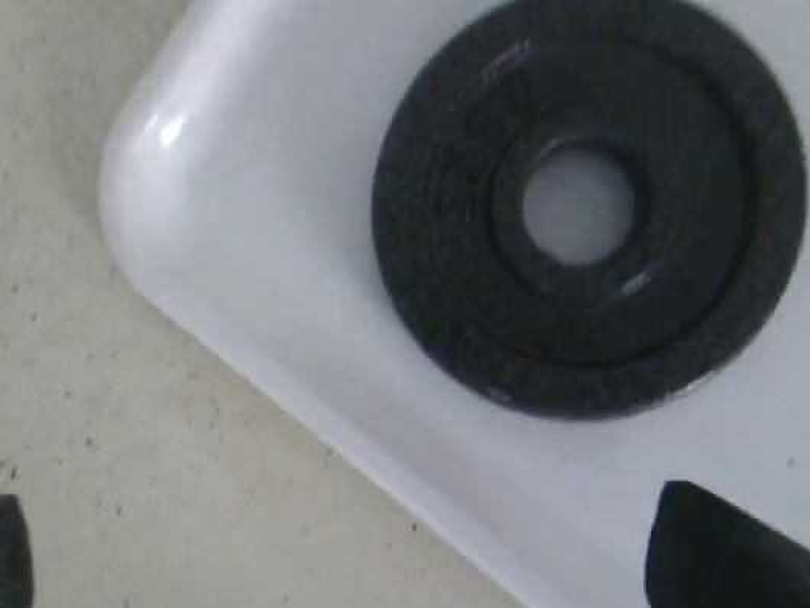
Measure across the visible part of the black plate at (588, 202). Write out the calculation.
Real size ~ 9.2 cm
Opposite edges: (374, 209), (806, 209)
Size in pixels = 806 - 374 = 432 px
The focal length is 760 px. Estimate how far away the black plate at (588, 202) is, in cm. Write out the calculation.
Depth = focal length * real size / size in pixels = 760 * 9.2 / 432 = 16.2 cm
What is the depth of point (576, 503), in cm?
18.3
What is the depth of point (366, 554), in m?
0.19
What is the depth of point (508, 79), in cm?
16.9
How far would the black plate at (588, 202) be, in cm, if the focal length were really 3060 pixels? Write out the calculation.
Depth = focal length * real size / size in pixels = 3060 * 9.2 / 432 = 65.2 cm
